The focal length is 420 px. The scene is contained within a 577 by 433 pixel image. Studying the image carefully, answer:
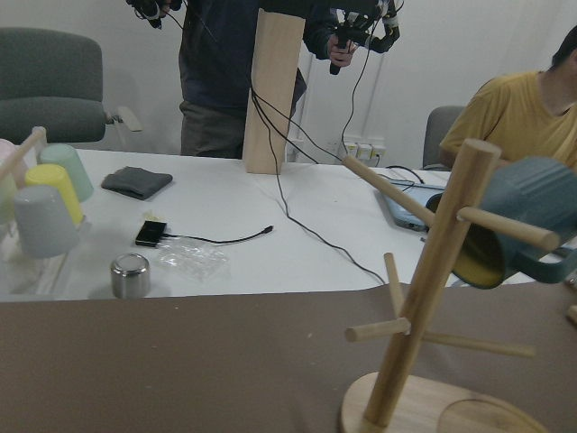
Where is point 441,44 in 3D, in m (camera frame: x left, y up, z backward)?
(-0.888, 1.017, -2.443)

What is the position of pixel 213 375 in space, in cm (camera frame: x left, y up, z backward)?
(7.7, -16.0, -42.7)

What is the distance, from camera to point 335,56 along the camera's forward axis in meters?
1.142

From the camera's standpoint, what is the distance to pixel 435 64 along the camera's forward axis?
8.195ft

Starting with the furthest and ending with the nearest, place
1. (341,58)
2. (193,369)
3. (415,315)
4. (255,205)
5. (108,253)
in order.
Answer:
(341,58), (255,205), (108,253), (193,369), (415,315)

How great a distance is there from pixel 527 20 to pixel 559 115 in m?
1.413

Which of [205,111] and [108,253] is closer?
[108,253]

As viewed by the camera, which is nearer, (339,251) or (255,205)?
(339,251)

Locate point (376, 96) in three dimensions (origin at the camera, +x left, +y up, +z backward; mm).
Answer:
(-532, 743, -2553)

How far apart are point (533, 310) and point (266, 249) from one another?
1.540 ft

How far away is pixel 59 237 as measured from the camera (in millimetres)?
613

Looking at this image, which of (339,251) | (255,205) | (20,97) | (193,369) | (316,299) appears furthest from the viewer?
(20,97)

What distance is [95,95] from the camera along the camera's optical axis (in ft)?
5.335

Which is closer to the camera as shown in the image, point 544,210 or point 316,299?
point 544,210

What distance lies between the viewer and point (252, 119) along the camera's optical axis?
105.7 cm

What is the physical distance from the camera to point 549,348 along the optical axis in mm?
572

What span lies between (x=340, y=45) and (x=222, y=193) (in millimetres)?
513

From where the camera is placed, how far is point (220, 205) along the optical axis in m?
0.952

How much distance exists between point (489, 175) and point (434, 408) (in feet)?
0.922

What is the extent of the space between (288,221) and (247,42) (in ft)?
2.071

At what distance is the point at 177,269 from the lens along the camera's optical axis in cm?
73.1

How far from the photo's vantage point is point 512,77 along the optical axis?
55.74 inches

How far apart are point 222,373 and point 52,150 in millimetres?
513
